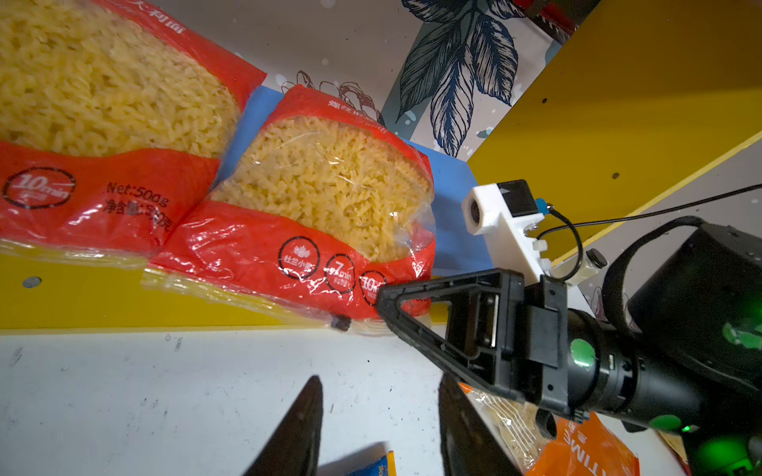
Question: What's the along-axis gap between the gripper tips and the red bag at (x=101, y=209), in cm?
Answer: About 5.5 cm, forward only.

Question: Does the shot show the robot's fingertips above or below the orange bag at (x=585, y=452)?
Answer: The robot's fingertips appear above the orange bag at (x=585, y=452) in the shot.

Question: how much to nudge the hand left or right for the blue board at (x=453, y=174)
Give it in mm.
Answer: Something like 107 mm to the right.

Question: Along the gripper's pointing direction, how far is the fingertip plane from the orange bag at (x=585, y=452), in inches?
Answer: 4.9 in.

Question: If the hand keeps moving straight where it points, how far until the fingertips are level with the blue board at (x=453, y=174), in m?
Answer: About 0.318 m.

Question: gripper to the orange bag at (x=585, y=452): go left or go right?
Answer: The answer is right.

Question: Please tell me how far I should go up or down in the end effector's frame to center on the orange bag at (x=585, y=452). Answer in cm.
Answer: Go 30.1 cm down.

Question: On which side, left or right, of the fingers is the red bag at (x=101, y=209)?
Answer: Going by the photo, left.

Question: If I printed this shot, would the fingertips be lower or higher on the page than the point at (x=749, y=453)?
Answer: The fingertips are higher in the shot.

